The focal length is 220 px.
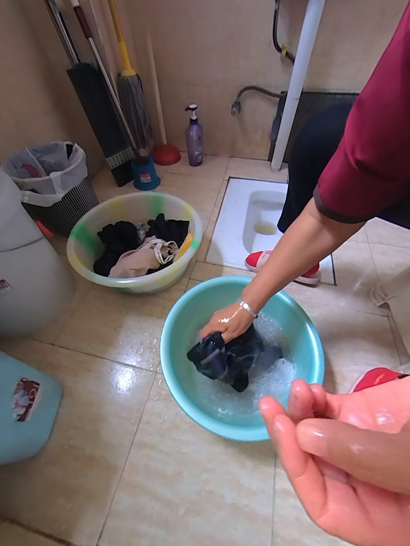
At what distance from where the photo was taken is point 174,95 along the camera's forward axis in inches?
41.11

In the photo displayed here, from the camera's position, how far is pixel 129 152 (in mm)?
976

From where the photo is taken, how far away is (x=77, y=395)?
0.520 m

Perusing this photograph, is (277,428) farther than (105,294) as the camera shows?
No

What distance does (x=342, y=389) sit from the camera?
0.524 meters

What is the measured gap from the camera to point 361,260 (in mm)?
756

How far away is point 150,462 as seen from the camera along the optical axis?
0.450 metres

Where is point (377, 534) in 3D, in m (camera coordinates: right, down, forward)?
(0.075, 0.114, 0.095)

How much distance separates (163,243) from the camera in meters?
0.697

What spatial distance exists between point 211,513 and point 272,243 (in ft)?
2.982

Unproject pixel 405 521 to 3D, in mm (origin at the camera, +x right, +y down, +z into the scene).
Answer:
(83, 103, 91)

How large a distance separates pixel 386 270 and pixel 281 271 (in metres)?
0.578

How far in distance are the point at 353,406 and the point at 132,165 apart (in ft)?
3.556

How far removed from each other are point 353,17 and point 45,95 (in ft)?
3.452

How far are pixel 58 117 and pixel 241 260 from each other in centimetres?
89.1

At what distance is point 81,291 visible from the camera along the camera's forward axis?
2.305 ft

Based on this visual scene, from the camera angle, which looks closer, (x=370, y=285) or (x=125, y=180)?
(x=370, y=285)

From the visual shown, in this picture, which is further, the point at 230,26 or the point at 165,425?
the point at 230,26

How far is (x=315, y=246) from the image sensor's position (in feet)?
1.221

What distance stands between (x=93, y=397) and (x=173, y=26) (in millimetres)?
1269

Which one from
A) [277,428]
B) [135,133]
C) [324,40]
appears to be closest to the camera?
[277,428]

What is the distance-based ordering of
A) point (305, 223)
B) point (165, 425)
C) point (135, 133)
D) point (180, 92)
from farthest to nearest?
1. point (180, 92)
2. point (135, 133)
3. point (165, 425)
4. point (305, 223)

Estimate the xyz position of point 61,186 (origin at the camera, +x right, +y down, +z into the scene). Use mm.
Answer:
(-437, -263, 664)
